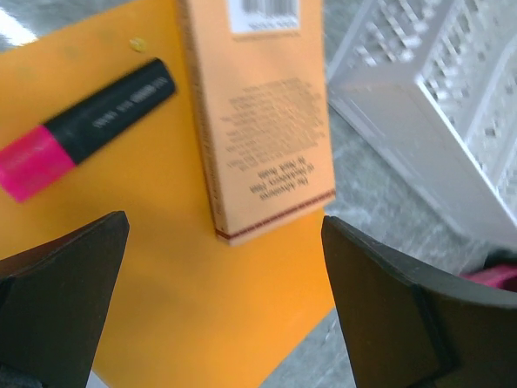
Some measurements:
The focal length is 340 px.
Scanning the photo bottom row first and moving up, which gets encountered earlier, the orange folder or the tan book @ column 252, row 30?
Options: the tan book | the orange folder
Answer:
the orange folder
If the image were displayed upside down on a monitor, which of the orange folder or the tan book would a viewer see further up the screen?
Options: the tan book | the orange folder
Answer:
the orange folder
